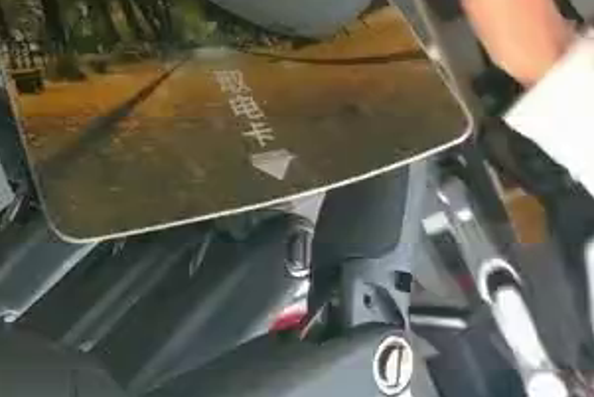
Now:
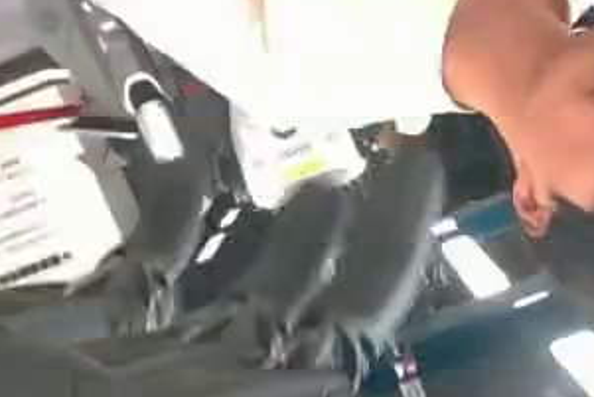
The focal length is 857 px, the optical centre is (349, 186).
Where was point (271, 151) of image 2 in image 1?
out of view
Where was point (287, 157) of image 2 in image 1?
out of view
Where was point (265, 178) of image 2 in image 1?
out of view
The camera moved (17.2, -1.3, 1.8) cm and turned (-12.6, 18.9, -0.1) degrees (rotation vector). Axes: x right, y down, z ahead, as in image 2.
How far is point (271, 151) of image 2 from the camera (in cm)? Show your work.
Same point in image 1: out of view, so can't triangulate
Estimated depth ≈ 213.8 cm
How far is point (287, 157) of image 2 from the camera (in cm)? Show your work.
Same point in image 1: out of view, so can't triangulate
Estimated depth ≈ 214.9 cm
